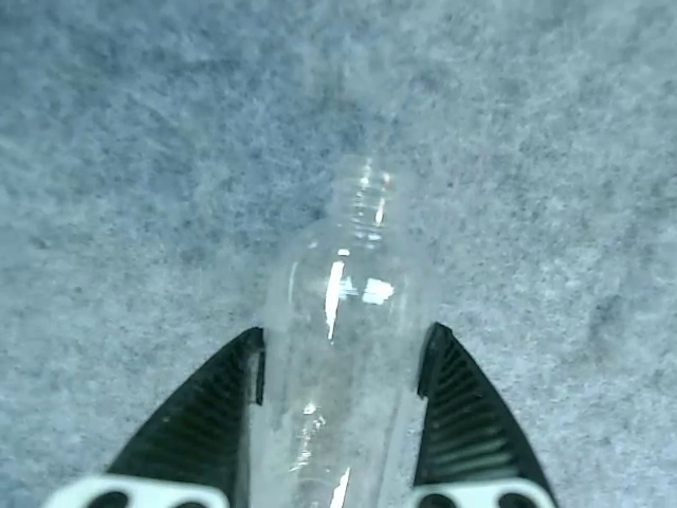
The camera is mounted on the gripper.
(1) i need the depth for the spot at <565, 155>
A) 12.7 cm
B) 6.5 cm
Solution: A
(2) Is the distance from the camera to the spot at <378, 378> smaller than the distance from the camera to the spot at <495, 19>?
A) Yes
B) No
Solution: B
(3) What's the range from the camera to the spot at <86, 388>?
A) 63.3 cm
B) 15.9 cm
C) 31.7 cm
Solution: B
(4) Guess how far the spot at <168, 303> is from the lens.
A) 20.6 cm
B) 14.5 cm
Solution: B
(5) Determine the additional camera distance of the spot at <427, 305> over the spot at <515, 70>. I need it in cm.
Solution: 2.0 cm
